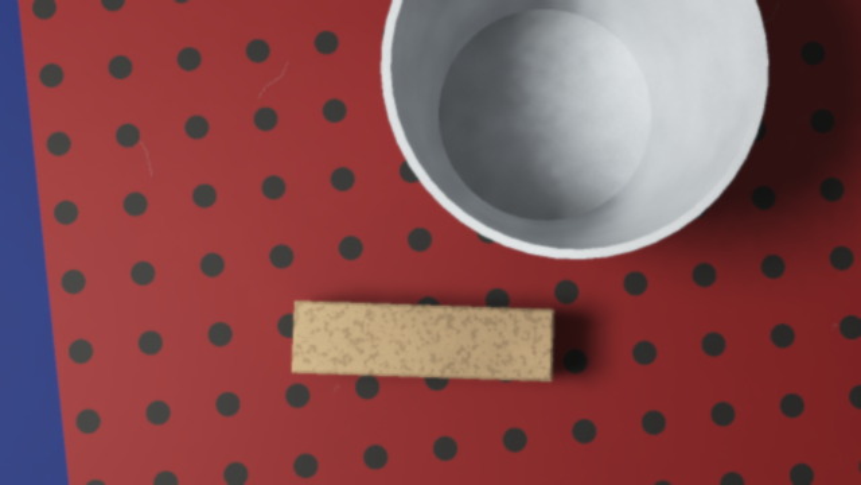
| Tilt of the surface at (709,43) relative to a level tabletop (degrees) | 80 |
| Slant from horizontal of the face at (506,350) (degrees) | 0 |
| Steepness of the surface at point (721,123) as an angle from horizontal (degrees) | 81 |
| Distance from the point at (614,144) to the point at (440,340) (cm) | 8.7 |
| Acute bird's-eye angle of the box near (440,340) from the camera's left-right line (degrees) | 2 |
